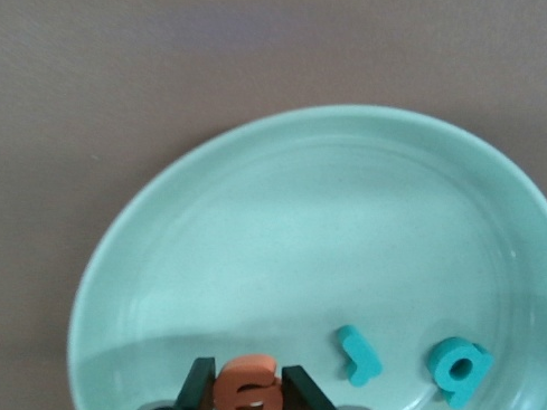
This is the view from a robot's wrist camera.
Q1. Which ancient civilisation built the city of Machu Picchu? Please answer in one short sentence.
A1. Machu Picchu was built by the Inca civilisation.

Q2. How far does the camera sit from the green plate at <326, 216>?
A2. approx. 172 millimeters

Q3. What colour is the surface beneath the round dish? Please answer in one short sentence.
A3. The surface is a greyish brown.

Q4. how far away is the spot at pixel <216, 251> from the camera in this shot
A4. approx. 172 millimeters

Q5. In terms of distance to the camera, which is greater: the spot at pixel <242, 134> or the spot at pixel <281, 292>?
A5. the spot at pixel <281, 292>

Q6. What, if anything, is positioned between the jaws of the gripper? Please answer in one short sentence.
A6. An orange piece with rounded holes, shaped like a letter or number, is between the jaws.

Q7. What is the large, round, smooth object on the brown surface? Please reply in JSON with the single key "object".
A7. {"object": "plate"}

